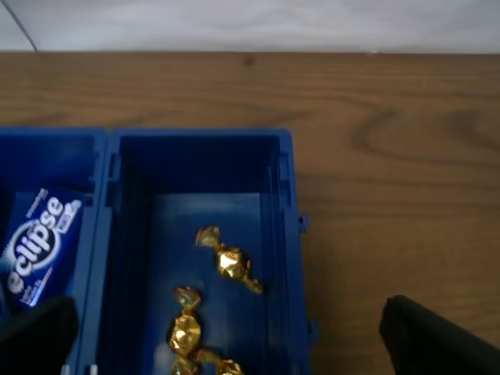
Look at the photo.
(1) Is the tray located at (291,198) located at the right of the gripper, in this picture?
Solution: Yes
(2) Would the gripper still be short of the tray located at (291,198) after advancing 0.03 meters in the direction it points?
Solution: Yes
